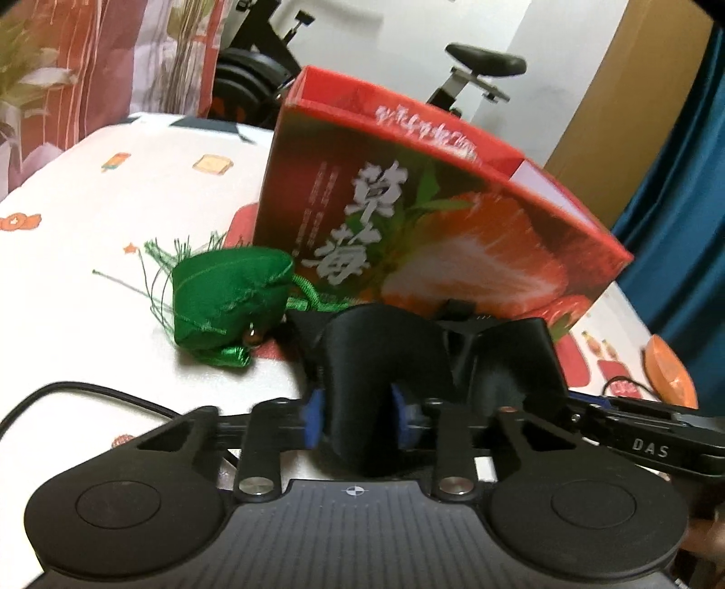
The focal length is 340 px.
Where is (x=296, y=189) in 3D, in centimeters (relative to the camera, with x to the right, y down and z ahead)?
(-3.2, -6.3, 17.3)

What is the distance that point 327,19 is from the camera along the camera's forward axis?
844 millimetres

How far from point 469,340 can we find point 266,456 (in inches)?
6.79

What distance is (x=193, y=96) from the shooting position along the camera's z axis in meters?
0.579

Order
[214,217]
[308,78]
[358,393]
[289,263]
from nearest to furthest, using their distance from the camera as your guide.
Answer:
[358,393] < [289,263] < [214,217] < [308,78]

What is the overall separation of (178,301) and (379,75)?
1196 mm

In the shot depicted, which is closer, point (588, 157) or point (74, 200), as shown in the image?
point (74, 200)

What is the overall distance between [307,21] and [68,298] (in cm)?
90.4

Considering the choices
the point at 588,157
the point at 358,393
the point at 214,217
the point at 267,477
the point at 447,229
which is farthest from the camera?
the point at 588,157

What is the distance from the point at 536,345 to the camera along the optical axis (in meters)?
0.203

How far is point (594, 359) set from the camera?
330 millimetres

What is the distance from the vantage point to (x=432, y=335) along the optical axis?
0.180m

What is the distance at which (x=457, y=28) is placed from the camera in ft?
2.869

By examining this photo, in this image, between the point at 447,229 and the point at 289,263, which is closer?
the point at 289,263

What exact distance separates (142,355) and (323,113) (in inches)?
6.28

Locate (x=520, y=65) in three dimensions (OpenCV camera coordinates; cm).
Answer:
(46.3, -67.3, 68.8)

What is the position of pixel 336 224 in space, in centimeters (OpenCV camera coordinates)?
(-1.1, -4.7, 19.1)

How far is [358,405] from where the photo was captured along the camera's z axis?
5.62 inches

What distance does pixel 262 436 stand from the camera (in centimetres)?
8.1

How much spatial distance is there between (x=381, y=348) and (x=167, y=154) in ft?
1.114

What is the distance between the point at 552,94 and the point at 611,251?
0.833 m

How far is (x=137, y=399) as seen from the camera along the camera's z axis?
0.139 m

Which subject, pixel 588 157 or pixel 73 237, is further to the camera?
pixel 588 157
